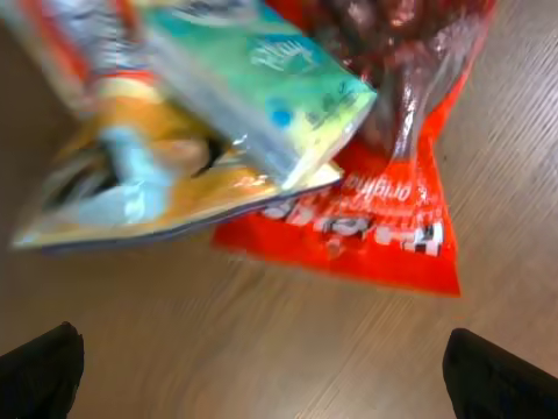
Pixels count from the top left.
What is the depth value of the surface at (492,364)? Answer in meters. 0.08
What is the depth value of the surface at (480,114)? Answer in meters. 0.18
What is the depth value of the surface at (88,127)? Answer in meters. 0.14
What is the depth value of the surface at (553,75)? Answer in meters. 0.18
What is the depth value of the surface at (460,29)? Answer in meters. 0.14
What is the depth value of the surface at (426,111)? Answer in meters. 0.15
